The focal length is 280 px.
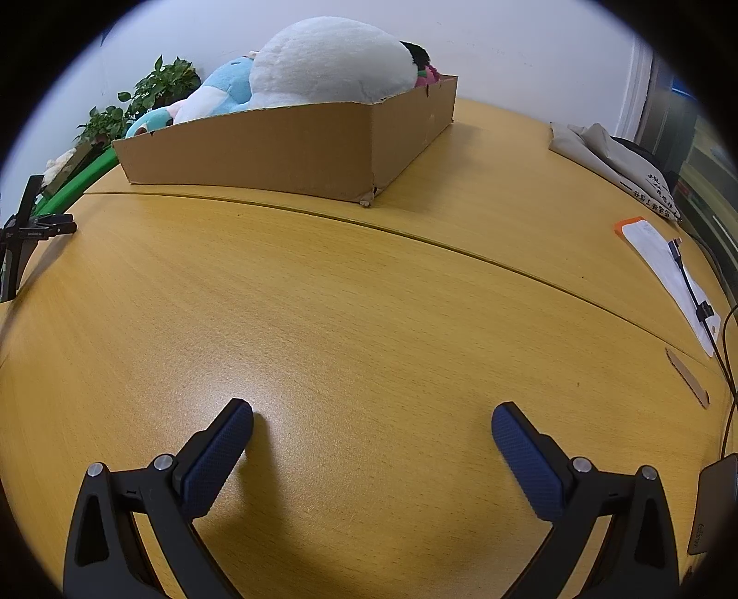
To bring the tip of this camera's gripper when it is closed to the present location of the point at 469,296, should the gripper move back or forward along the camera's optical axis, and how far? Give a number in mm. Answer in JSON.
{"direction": "forward", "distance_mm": 23}

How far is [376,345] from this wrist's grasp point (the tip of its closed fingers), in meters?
0.023

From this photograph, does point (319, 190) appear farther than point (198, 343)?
Yes

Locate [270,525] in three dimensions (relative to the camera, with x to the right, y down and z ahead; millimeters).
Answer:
(-40, 82, 84)

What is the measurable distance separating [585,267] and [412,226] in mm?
140

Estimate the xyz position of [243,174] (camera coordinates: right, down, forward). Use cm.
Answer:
(-11.8, -13.2, 21.8)

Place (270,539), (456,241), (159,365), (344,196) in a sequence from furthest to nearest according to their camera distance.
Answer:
(344,196) > (456,241) > (159,365) > (270,539)

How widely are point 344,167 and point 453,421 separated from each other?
178 millimetres

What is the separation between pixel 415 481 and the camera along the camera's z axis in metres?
0.097

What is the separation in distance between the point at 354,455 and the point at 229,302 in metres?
0.110

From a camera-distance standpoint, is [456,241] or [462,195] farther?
[462,195]

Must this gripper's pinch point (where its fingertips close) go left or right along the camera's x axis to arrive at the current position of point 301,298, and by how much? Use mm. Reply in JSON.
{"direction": "left", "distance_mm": 39}

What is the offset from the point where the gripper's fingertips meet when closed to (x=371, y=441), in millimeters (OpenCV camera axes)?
(-1, 14, -22)

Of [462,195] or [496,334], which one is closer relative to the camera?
[496,334]

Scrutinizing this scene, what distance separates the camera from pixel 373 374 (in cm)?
12.5

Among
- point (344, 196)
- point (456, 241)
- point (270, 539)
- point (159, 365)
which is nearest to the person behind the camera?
point (270, 539)

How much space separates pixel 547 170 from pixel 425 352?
329mm

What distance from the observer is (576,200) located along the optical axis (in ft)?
0.782

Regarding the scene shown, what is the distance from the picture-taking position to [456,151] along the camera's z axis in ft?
0.944

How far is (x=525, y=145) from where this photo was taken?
1.113 ft

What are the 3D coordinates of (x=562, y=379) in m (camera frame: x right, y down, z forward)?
(0.099, 0.032, 0.119)

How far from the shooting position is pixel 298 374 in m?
0.125

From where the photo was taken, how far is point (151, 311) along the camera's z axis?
14.8 cm

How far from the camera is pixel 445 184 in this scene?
23.0 centimetres

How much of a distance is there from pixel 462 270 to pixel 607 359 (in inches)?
4.29

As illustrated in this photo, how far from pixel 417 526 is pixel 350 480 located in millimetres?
33

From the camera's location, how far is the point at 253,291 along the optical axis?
0.508 ft
